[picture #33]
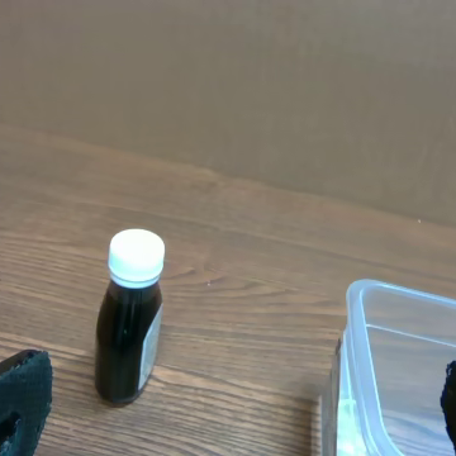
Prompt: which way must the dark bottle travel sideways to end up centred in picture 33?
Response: Right.

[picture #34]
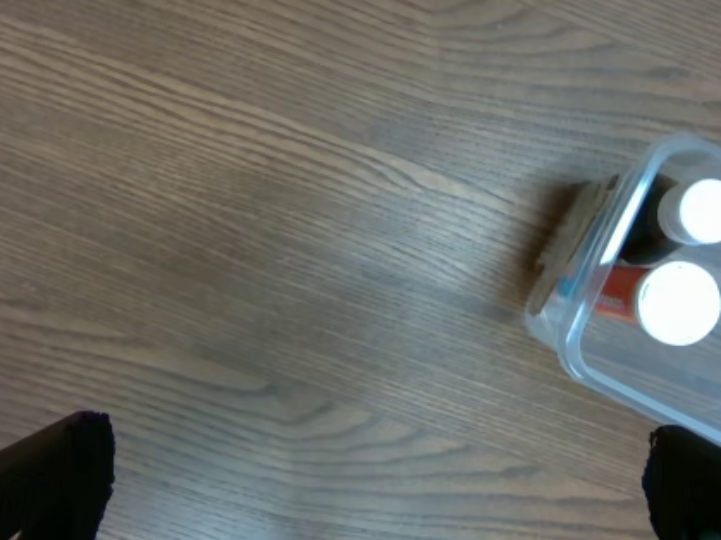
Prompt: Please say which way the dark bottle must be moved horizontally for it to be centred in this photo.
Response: Left.

